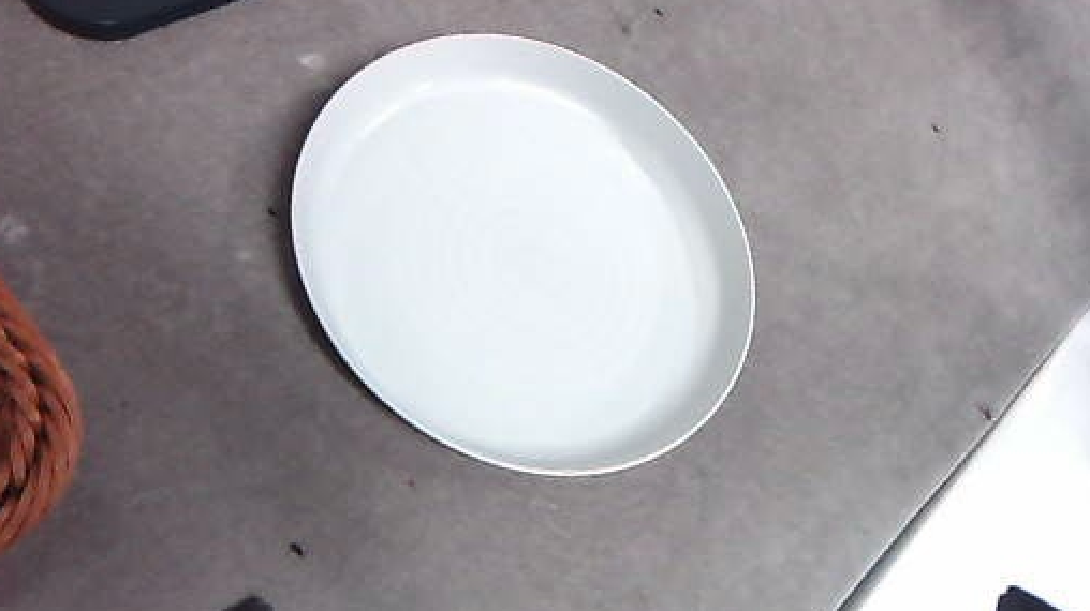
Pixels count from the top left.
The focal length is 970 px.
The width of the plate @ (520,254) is 188 mm.
